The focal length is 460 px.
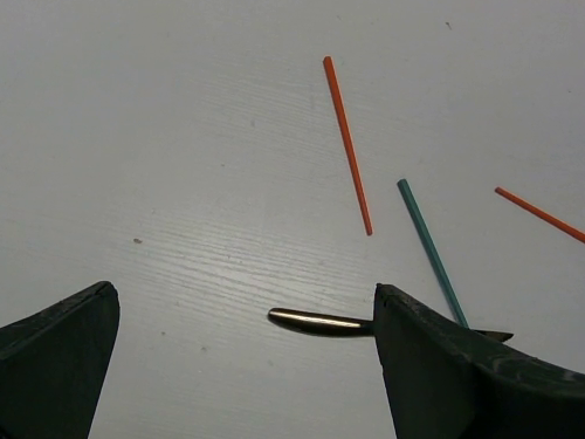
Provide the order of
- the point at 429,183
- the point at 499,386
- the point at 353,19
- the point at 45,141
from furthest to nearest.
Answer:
1. the point at 353,19
2. the point at 429,183
3. the point at 45,141
4. the point at 499,386

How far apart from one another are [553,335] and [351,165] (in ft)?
0.780

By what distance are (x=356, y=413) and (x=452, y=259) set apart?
0.165 metres

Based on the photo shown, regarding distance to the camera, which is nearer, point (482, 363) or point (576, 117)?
point (482, 363)

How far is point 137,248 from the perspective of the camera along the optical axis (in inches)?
14.72

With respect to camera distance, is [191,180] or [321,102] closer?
[191,180]

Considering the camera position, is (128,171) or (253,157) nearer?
(128,171)

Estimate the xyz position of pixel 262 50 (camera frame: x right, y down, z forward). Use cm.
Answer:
(-3.0, -16.8, 46.6)

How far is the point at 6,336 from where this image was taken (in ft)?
0.301

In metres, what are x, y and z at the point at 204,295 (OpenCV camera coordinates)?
(-0.073, 0.063, 0.372)

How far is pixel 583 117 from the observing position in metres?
0.518

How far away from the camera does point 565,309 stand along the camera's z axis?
0.433 metres

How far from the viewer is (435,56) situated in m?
0.506

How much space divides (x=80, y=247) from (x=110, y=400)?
12.5cm

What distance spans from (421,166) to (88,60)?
333 millimetres

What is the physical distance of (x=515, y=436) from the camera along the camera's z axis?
0.219ft

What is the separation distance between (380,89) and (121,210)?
281mm

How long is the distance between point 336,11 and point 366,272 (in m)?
0.285

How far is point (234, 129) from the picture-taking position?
16.92 inches

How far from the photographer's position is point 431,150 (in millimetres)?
464

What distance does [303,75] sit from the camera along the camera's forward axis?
46.5 centimetres

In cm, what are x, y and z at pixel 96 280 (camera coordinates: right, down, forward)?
(-15.8, 4.9, 35.9)

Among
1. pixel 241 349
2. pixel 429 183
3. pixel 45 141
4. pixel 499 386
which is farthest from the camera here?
pixel 429 183
